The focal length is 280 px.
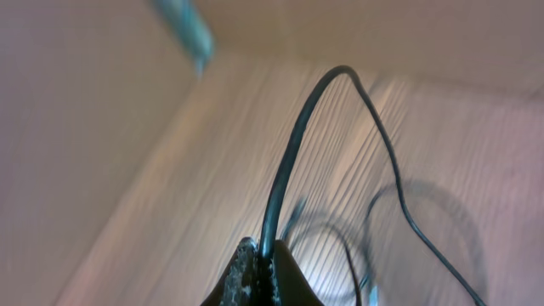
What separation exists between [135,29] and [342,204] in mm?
452

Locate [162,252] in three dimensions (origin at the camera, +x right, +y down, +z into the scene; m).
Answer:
(-0.183, 0.174, 0.470)

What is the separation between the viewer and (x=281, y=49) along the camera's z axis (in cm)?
55.0

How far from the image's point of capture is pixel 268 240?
85mm

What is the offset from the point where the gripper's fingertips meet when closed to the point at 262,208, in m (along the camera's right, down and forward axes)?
(-0.012, 0.059, 0.358)

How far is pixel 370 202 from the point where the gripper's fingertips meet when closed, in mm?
348

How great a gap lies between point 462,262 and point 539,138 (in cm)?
20.5

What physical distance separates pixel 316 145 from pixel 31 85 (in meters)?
0.422

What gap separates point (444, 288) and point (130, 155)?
54.5 centimetres

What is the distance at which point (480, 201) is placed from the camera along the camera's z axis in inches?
14.46

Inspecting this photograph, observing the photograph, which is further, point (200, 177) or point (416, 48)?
point (200, 177)

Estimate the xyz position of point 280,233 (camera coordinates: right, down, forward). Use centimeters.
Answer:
(1.7, 12.6, 42.6)

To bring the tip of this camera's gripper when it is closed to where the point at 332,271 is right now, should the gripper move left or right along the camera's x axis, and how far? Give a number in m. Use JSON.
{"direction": "right", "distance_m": 0.088}

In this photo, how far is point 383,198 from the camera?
404mm

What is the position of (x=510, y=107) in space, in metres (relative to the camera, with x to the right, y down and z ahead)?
(0.358, -0.065, 0.406)

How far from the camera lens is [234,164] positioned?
50.2 cm

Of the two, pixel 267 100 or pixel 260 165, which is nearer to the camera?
pixel 260 165

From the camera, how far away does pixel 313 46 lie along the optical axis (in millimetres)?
506

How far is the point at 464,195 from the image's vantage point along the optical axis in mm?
375

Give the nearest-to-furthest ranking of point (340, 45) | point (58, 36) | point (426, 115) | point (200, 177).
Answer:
point (58, 36) < point (426, 115) < point (340, 45) < point (200, 177)

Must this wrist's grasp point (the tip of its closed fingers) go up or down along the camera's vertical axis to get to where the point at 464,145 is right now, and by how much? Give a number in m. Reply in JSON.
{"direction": "up", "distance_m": 0.043}

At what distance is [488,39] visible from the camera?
361 mm

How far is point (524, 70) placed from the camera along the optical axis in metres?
0.374

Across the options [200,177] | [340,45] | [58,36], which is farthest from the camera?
[200,177]

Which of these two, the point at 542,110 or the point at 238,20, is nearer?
the point at 542,110

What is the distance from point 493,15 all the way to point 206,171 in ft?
1.561

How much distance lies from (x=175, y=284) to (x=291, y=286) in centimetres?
44.9
